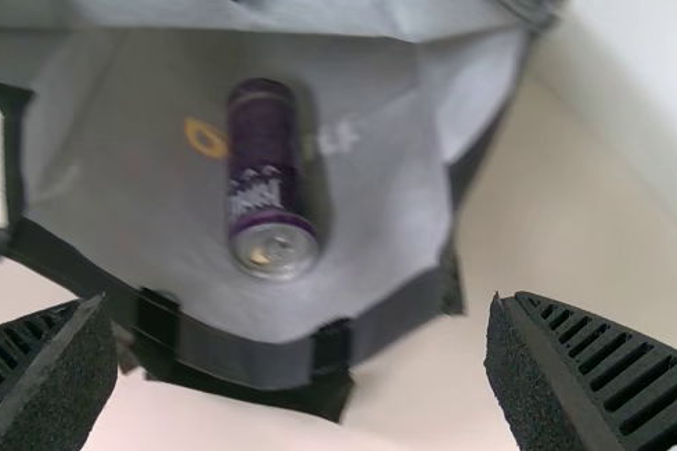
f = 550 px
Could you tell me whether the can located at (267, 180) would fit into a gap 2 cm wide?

No.

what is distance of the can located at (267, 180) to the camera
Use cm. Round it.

34

